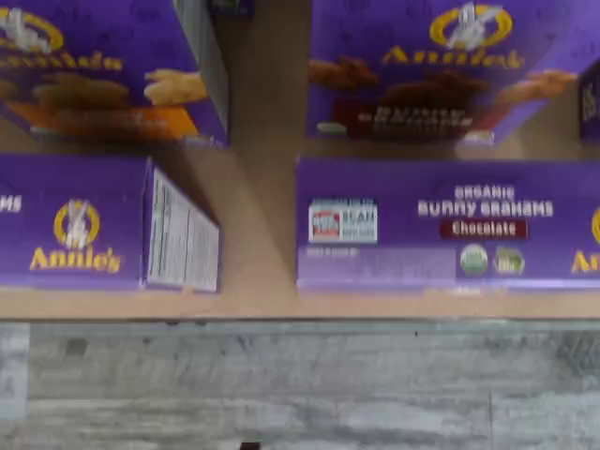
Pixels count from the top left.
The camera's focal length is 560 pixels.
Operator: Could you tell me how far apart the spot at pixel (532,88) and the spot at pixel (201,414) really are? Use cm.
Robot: Straight line: 33.8 cm.
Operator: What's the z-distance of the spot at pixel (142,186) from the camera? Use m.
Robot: Its depth is about 0.204 m.
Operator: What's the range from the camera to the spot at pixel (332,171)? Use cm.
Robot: Somewhere near 20.5 cm.
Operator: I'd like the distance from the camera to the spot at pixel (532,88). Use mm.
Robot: Its depth is about 306 mm.
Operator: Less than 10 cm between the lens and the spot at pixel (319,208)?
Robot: no
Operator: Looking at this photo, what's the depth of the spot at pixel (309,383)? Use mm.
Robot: 459 mm or so.
